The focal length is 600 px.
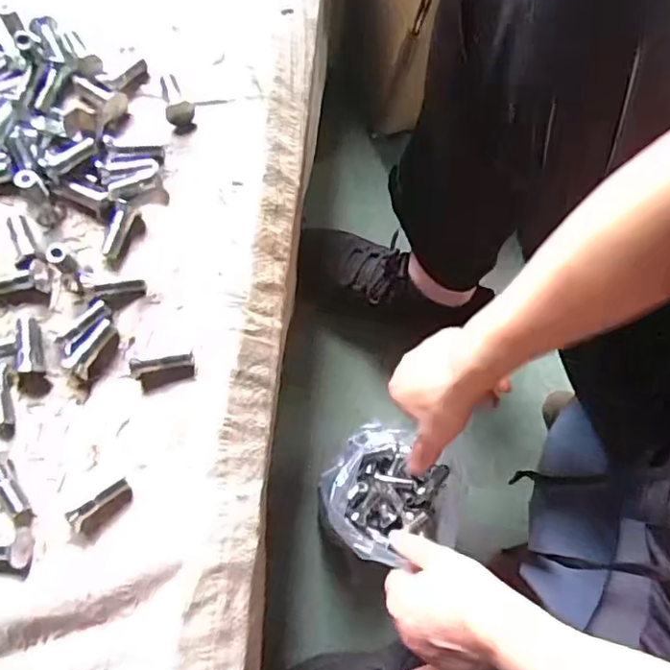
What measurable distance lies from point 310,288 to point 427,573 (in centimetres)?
31.9

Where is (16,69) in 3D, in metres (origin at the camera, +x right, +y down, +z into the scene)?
(-0.212, -0.177, 0.398)

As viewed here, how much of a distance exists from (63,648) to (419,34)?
0.574m

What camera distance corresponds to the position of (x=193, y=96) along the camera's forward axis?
40.7cm

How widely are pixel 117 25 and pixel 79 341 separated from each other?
0.771ft

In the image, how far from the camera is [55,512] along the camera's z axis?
32.9 centimetres

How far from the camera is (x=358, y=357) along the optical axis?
69.7 cm

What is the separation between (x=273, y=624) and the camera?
739 millimetres

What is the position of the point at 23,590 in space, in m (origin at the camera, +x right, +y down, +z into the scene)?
(-0.164, 0.135, 0.315)

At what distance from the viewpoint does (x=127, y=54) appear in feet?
1.369

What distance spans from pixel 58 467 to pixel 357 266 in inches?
14.85

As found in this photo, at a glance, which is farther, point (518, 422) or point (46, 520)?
point (518, 422)

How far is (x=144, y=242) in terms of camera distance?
14.95 inches

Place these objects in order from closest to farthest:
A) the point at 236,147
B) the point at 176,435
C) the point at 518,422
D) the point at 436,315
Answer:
the point at 176,435 → the point at 236,147 → the point at 436,315 → the point at 518,422

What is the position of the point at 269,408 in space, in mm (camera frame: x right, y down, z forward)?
(-41, 46, 376)

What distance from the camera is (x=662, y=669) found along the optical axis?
321mm

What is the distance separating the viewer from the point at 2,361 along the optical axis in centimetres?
34.8

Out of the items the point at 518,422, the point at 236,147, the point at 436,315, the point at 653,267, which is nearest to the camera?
the point at 653,267

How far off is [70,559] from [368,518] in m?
0.281

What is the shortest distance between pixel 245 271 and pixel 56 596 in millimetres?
209

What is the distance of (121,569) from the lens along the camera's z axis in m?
0.317

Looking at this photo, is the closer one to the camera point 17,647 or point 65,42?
point 17,647

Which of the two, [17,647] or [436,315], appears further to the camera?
[436,315]
